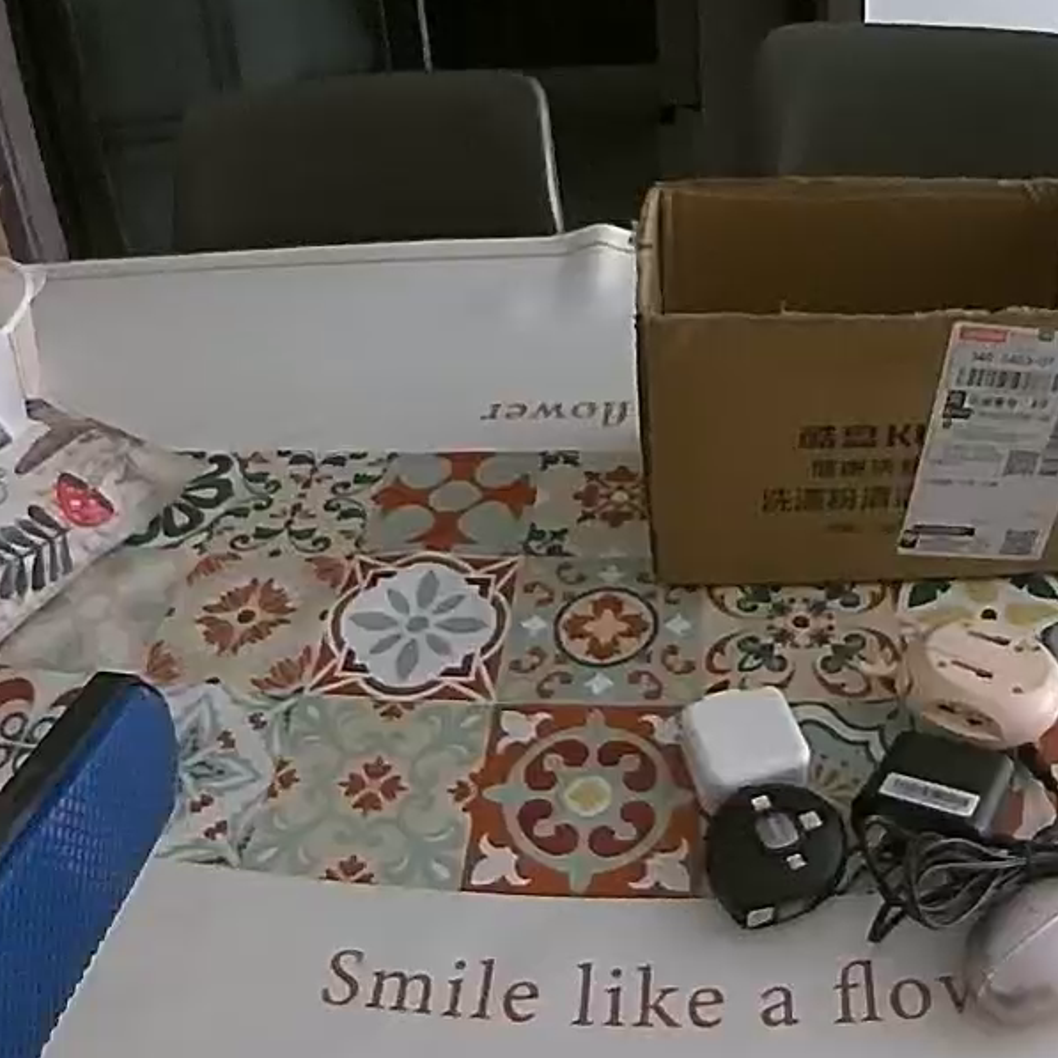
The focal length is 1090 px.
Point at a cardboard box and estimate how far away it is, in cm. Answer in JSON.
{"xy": [858, 357], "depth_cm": 45.0}
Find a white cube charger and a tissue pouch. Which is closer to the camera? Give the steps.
White cube charger: pixel (739, 739), depth ~ 41.5 cm
Tissue pouch: pixel (31, 509), depth ~ 52.8 cm
Compare the depths: 41.5 < 52.8
Answer: white cube charger
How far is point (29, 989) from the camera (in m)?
0.07
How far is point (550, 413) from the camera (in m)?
0.68
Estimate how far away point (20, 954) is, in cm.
7.4
